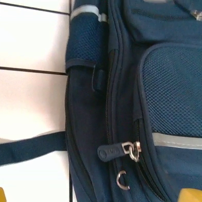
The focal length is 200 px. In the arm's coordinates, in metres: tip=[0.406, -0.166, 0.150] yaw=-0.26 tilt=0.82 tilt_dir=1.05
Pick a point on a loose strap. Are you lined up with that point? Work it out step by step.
Loose strap: pixel (8, 158)
Spot straight below the gripper: (58, 193)
Offset right in the image ≈ -0.055 m
Offset up in the image ≈ 0.035 m
Image right, in the arm's axes = (cos(yaw), sin(yaw)) = (cos(-0.26), sin(-0.26)) = (0.966, -0.257)
Image up, in the arm's axes = (-sin(yaw), cos(yaw)) = (0.257, 0.966)
Move = offset right · image right + offset up · image up = -0.055 · (0.966, -0.257) + 0.035 · (0.257, 0.966) = (-0.044, 0.048) m
Goal = tip + move = (0.406, -0.166) + (-0.044, 0.048) = (0.362, -0.118) m
Length of the move = √((-0.044)² + 0.048²) = 0.065 m
Lined up (within 0.02 m)? 0.065 ≥ 0.02, so no
